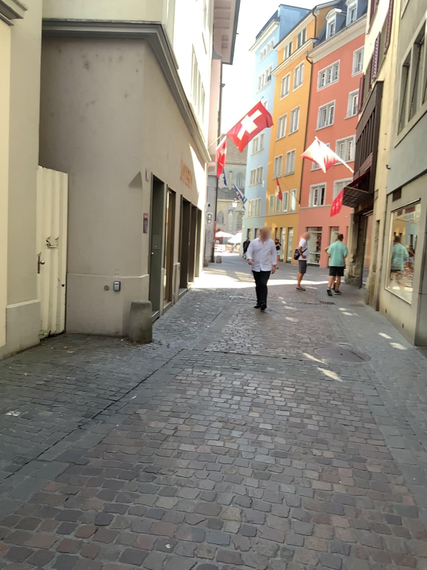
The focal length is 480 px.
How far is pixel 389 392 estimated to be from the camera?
4.80 meters

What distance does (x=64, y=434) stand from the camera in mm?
3350

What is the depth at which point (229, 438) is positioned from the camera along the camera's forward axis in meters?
3.38

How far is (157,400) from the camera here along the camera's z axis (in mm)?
4125

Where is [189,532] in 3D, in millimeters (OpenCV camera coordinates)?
(-121, 1187, 2275)

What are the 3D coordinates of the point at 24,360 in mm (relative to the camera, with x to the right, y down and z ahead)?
(-1962, 798, 4918)

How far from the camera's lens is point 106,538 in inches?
86.9

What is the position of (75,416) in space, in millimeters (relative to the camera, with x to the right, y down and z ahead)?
(-1071, 1026, 3676)

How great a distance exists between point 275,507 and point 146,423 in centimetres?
136

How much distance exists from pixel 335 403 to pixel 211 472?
183 centimetres

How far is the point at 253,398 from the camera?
14.1 feet

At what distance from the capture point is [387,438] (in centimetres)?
360

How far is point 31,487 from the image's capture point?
8.65 feet

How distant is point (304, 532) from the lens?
2354mm

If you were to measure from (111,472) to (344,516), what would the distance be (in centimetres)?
134
